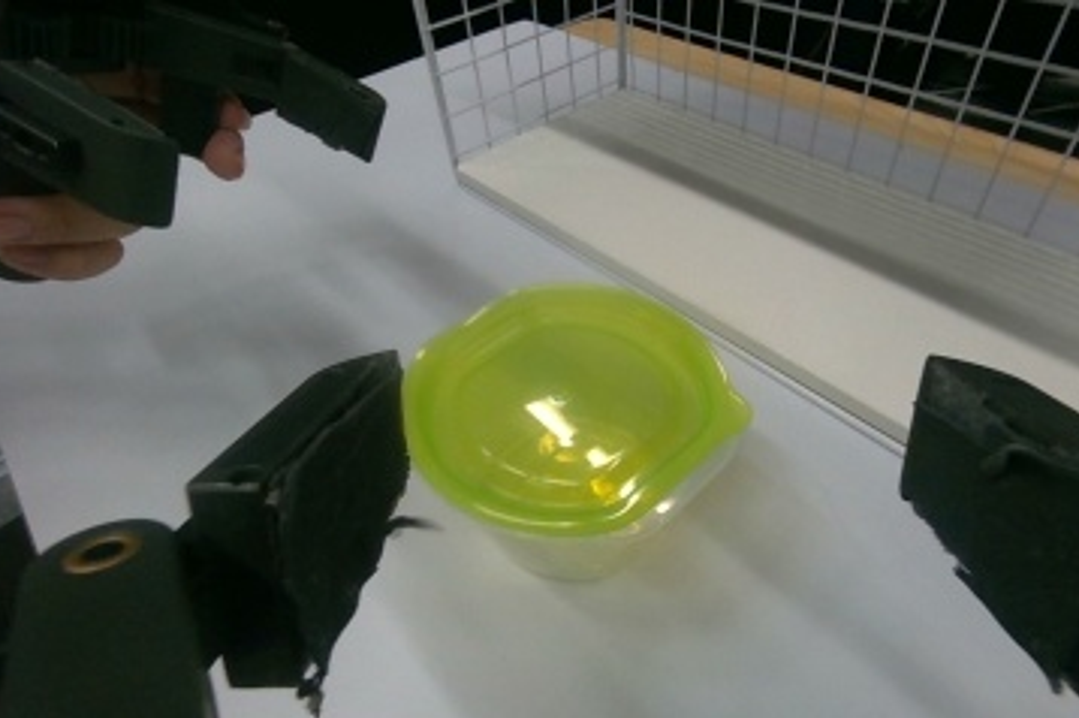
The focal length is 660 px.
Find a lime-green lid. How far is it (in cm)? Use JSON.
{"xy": [574, 405], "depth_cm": 21.4}
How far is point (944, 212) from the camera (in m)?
0.349
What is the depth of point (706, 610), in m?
0.220
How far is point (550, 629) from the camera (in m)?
0.220
